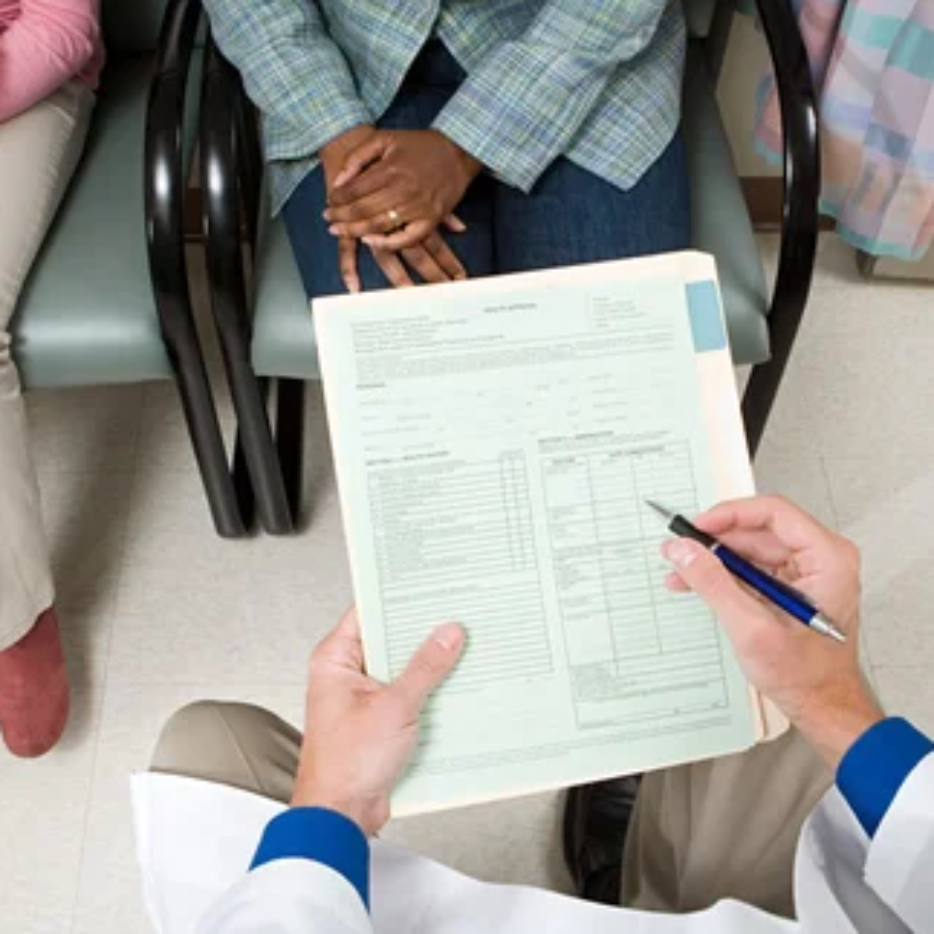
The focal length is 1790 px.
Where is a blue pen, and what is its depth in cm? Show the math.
Pixel: (756, 576)
Opposite edges: (649, 501), (842, 640)
Size in pixels = √((842 − 649)² + (640 − 501)²) = 238 px
Physical size ≈ 13.0 cm
Distance = focal length × physical size ÷ size in pixels = 1790 × 13.0 ÷ 238 = 97.8 cm
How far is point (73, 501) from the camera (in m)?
1.65
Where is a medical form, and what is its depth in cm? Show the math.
Pixel: (542, 519)
Opposite edges: (513, 276), (571, 785)
Size in pixels = √((571 − 513)² + (785 − 276)²) = 512 px
Physical size ≈ 29.8 cm
Distance = focal length × physical size ÷ size in pixels = 1790 × 29.8 ÷ 512 = 104.2 cm
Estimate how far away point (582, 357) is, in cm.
105.9
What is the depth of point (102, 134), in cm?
147.5
